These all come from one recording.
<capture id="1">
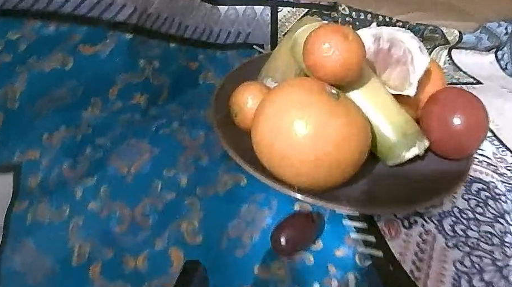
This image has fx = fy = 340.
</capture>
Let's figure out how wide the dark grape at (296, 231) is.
2.0 cm
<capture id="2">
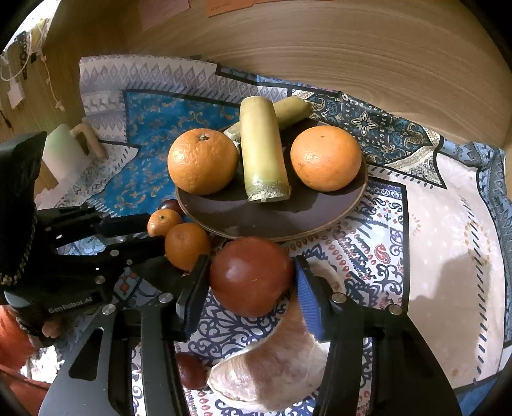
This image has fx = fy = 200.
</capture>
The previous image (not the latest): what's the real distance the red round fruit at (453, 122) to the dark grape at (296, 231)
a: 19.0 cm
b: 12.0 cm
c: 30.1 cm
b
